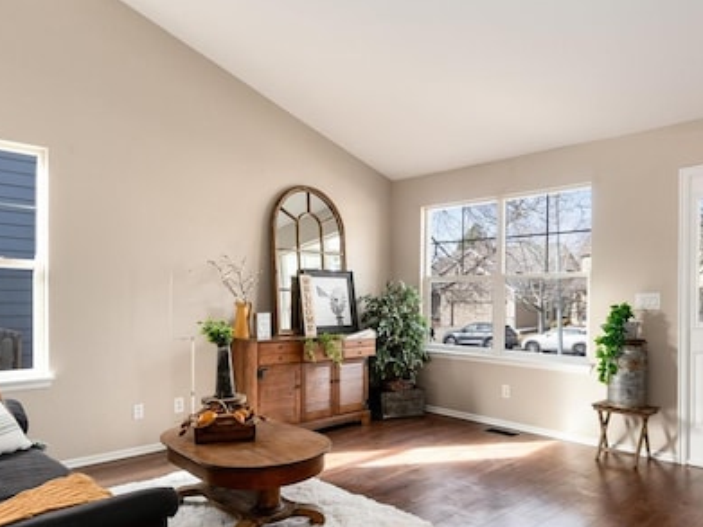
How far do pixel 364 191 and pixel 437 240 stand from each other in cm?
93

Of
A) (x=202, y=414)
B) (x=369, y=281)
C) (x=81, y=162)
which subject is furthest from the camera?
(x=369, y=281)

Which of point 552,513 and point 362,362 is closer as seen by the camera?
point 552,513

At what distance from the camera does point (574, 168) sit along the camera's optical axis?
4.41 m

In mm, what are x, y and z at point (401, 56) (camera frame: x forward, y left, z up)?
(3867, -372, 1464)

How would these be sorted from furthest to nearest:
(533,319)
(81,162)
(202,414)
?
(533,319)
(81,162)
(202,414)

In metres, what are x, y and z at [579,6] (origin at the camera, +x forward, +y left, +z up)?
(2.99, -1.29, 1.44)

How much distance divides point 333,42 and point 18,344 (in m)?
2.99

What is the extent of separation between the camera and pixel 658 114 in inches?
148

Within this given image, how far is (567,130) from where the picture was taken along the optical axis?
4.24 m

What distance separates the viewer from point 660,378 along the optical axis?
376 centimetres

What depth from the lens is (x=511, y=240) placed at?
4936mm

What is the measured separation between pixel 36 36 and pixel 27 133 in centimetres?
65

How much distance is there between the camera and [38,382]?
12.0 ft

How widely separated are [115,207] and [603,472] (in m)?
3.94

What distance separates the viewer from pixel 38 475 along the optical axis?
2351 millimetres

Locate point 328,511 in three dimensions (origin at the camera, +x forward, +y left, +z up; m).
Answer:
(2.84, 0.12, -1.36)

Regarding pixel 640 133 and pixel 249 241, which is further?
pixel 249 241

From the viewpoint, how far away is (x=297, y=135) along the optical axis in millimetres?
5156

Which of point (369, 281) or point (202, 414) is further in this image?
point (369, 281)

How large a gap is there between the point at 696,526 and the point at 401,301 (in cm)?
314

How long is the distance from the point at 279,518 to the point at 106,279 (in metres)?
2.27

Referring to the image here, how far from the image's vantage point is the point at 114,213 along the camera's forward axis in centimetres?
404
